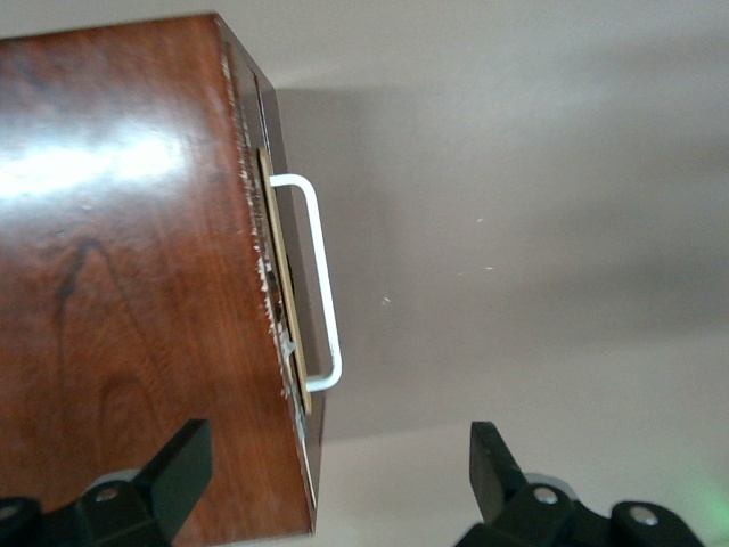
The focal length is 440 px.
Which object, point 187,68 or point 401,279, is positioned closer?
point 187,68

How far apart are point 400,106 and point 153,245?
29.9cm

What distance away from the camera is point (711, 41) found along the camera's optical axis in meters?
0.461

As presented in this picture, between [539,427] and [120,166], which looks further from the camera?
[539,427]

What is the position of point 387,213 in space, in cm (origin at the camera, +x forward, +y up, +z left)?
(48.1, 7.0, -2.1)

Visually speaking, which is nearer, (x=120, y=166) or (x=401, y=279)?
(x=120, y=166)

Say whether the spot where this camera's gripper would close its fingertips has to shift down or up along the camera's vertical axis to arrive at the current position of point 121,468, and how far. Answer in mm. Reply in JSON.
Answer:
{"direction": "down", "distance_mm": 66}

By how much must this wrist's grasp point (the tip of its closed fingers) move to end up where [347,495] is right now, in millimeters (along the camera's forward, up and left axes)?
(387, -210, 15)

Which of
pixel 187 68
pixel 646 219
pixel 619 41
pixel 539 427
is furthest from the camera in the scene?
pixel 539 427

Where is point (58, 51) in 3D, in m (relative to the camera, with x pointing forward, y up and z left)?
(0.240, 0.124, 0.170)

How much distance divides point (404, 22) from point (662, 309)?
437 millimetres

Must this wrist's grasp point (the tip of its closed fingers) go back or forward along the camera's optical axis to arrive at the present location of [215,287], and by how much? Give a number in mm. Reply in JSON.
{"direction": "forward", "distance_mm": 108}

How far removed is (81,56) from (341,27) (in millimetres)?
270

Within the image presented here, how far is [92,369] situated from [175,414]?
5.9 centimetres

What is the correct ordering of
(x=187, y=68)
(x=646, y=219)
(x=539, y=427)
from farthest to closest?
(x=539, y=427), (x=646, y=219), (x=187, y=68)

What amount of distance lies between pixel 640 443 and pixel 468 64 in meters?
0.506

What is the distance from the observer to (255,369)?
0.284 metres

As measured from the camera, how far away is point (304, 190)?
1.052 feet

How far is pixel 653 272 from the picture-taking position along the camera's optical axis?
0.510 meters

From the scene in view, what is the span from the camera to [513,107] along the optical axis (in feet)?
1.524

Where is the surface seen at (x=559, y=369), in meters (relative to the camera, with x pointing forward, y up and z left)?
(0.530, -0.110, -0.231)

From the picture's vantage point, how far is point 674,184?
1.607 feet

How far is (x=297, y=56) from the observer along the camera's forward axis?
1.451 ft

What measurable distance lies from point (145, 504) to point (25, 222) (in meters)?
0.226

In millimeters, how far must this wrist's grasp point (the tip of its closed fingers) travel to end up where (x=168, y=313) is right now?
163

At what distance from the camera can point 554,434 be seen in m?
0.548

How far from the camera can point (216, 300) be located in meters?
0.273
